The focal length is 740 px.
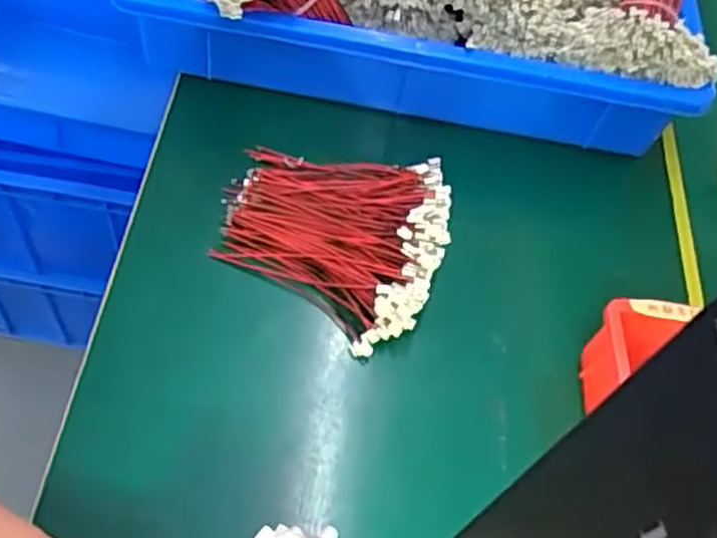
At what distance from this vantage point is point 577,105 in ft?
1.82

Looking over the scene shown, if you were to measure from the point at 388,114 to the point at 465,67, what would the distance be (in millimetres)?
80

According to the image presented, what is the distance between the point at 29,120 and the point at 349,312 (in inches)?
22.28

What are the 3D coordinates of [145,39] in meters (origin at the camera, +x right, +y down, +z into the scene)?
(-0.275, -0.296, 0.942)

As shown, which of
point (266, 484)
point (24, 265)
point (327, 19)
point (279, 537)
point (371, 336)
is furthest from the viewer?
point (24, 265)

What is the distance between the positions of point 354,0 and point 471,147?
5.79 inches

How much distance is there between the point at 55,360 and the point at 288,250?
87.7cm

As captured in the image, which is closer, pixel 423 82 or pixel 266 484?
pixel 266 484

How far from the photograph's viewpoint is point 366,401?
44.9cm

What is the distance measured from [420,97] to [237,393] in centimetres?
26.9

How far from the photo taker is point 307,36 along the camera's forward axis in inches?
20.01

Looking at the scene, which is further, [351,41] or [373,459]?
[351,41]

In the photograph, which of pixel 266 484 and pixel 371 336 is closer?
pixel 266 484

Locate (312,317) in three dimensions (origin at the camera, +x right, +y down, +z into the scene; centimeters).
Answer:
(-3.0, 3.2, 47.5)

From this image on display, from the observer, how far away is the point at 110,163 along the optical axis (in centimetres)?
89.7

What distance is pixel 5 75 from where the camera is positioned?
3.103 feet

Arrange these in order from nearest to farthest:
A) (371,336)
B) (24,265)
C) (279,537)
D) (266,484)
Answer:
(279,537) < (266,484) < (371,336) < (24,265)

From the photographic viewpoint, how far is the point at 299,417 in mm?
440

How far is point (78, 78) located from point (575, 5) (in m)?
0.65

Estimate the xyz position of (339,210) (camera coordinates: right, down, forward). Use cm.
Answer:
(-1.3, -3.9, 49.3)

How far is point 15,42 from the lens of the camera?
962 millimetres

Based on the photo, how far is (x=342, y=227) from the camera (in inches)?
19.14

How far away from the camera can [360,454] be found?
432 mm
